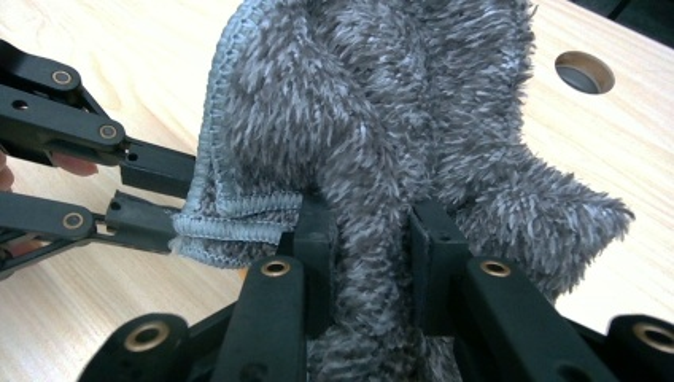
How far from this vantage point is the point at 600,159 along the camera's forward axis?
0.256m

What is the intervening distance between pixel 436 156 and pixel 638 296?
20.8 cm

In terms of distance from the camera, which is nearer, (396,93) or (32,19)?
(396,93)

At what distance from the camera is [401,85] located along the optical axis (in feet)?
0.304

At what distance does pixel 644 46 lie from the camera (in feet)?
1.041

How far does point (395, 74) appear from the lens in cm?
9.3

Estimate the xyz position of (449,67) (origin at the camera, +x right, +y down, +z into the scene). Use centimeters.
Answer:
(3.3, -3.6, 10.1)

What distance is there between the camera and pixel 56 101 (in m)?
0.118

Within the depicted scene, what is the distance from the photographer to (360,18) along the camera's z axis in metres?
0.092

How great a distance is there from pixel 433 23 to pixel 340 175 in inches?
2.25

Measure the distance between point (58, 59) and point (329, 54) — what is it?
29.0 cm

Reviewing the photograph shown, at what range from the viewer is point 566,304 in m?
0.207

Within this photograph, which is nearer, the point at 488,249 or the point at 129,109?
the point at 488,249

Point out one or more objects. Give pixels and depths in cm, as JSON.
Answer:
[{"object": "grey cloth", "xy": [382, 120], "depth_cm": 9.1}]

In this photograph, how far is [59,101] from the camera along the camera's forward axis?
0.119 meters

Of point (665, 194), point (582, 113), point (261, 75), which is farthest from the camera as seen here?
point (582, 113)

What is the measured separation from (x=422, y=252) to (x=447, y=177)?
2.9cm

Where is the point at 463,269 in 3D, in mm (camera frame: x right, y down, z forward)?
(26, 16, 72)
